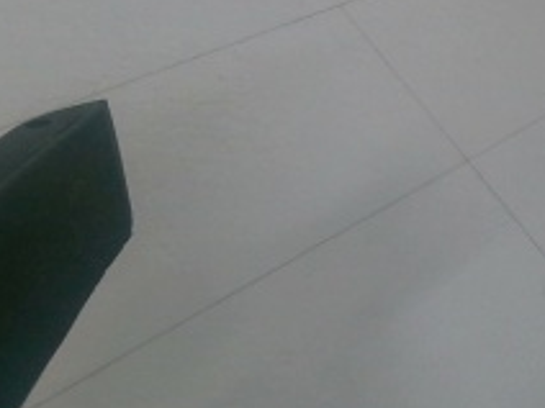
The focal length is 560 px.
Query: How far does the spot at pixel (422, 80) lie from the point of view of this shot? In mm, please. No need to be exact.
Result: 226
Query: Not the pixel distance, the real one: how far is the spot at pixel (412, 270) from the spot at pixel (422, 80)? In mm, please. No need to be exact.
Result: 85
Query: Distance of the spot at pixel (461, 132) from the lens? In mm, please. No need to be exact.
Result: 216
Query: Find the distance between the spot at pixel (34, 168) and the camera. In mm, please. No need to be exact.
Result: 71
